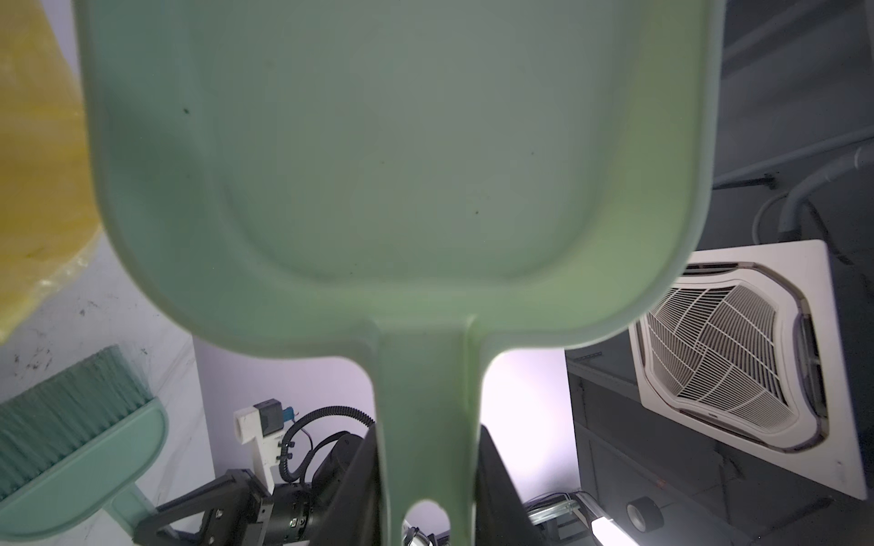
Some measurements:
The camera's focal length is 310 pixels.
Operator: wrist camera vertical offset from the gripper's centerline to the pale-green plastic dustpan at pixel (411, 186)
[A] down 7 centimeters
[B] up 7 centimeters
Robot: [B]
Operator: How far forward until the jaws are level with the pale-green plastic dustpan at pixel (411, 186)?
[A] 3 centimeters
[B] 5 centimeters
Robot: [A]
